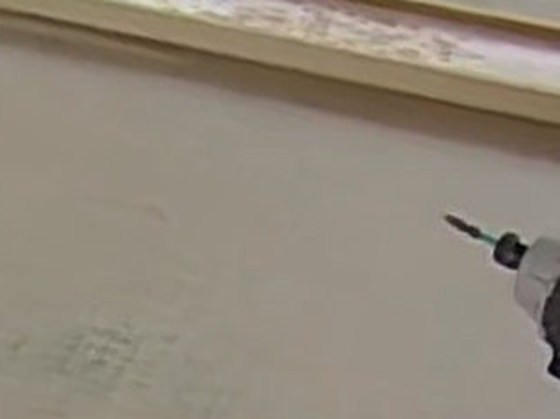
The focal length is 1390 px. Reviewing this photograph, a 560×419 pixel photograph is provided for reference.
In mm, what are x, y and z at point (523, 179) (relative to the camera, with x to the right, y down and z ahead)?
(193, -24, 1091)

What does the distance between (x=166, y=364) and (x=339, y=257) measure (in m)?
0.152

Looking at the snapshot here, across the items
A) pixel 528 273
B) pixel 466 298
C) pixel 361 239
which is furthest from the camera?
pixel 361 239

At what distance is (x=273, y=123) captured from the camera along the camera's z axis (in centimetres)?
114.6

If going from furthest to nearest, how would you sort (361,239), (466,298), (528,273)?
1. (361,239)
2. (466,298)
3. (528,273)

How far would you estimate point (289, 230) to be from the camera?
1044mm

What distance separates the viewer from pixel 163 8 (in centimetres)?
127.3

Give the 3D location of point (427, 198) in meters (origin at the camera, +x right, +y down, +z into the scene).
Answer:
(0.113, -0.008, 1.069)

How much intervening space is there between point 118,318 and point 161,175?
0.503 feet

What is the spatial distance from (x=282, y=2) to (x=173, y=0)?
0.099m

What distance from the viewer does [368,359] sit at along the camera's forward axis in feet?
3.072

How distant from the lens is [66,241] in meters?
1.043

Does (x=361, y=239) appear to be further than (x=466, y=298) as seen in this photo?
Yes

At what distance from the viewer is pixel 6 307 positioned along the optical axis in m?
0.994

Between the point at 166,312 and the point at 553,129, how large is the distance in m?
0.360

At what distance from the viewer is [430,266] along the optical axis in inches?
38.28

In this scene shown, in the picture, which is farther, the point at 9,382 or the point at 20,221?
the point at 20,221

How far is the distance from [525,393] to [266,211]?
284 millimetres

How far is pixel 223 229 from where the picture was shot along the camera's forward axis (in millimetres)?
1044

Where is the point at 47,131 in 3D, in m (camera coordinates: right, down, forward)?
(-0.188, -0.064, 1.155)

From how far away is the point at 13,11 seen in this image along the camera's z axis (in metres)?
1.295

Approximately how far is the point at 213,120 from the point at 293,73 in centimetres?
9.2
